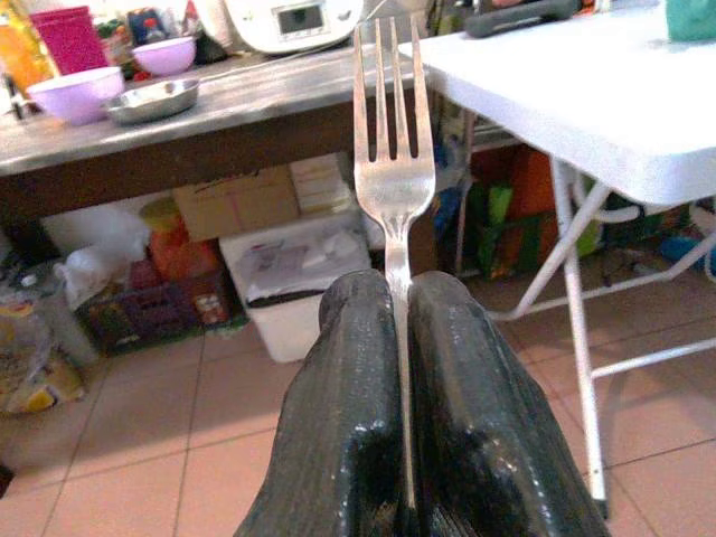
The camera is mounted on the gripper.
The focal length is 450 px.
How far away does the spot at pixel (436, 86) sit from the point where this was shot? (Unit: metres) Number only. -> 0.734
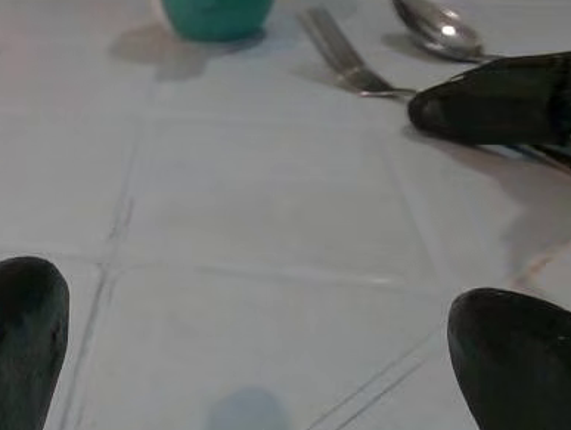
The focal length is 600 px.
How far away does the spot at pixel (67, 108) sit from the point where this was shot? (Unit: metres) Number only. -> 0.315
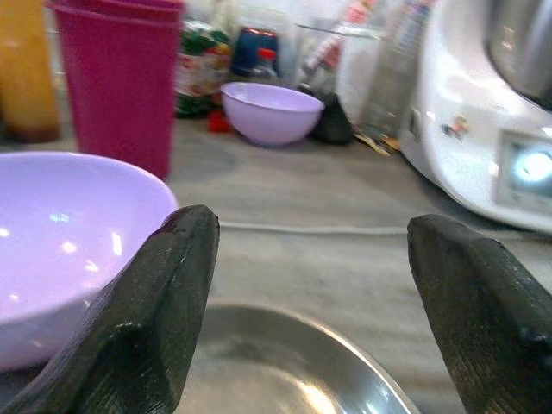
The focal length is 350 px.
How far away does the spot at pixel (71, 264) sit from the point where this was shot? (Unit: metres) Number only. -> 0.211
